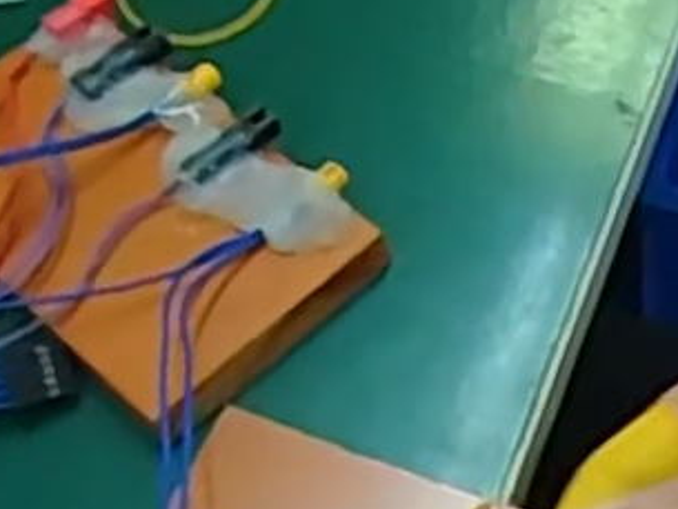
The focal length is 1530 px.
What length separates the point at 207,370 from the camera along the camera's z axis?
1.156 ft

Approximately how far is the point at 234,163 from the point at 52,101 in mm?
58

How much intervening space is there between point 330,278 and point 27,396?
0.073m

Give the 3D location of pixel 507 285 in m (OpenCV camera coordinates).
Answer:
(0.041, 0.008, 0.368)

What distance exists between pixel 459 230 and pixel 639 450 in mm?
80

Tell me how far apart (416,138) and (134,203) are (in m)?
0.074

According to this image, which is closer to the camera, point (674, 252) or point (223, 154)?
point (223, 154)

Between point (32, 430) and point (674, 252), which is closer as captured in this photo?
point (32, 430)

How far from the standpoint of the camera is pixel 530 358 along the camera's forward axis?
1.173 ft

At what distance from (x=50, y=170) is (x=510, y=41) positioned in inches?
5.02

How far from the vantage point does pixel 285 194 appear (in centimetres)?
37.2

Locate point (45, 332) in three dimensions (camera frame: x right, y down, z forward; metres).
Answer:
(-0.067, 0.018, 0.363)

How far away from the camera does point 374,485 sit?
1.086 feet

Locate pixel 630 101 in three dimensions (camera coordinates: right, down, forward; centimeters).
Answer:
(7.6, -4.0, 39.5)

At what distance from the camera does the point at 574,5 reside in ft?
1.377

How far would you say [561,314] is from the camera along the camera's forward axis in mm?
361

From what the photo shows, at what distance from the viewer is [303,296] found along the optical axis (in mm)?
363

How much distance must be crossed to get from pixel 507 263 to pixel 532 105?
0.176 feet

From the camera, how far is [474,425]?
1.140 ft

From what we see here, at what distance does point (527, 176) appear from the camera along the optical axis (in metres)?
0.389
